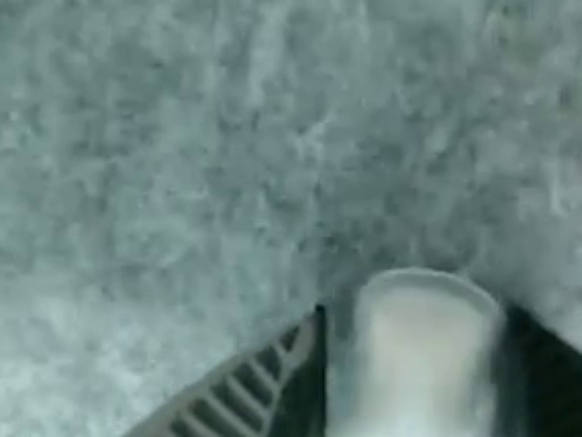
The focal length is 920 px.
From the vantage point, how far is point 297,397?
4.31 inches

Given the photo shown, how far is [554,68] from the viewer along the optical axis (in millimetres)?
111

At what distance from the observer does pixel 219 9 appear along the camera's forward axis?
0.12 m

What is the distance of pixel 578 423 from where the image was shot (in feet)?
0.32

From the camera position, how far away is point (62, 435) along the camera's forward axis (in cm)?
15.4

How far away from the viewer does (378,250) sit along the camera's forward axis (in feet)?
0.42

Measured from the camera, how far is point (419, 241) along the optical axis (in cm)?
12.5

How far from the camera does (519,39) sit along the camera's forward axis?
111 mm
